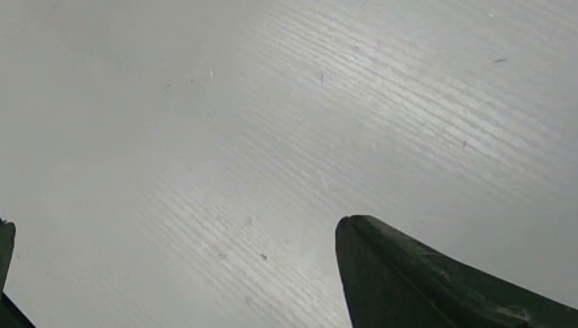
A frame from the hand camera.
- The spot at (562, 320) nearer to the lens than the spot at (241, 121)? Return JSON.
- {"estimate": true}
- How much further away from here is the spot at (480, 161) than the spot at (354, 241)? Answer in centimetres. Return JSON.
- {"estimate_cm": 17.3}
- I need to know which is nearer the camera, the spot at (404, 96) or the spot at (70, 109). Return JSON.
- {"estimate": "spot at (404, 96)"}
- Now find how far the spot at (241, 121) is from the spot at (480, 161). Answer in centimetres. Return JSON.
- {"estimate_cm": 13.3}
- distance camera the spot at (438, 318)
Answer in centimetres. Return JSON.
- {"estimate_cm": 10.1}
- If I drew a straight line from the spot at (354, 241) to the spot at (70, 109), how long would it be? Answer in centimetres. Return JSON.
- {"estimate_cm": 30.4}
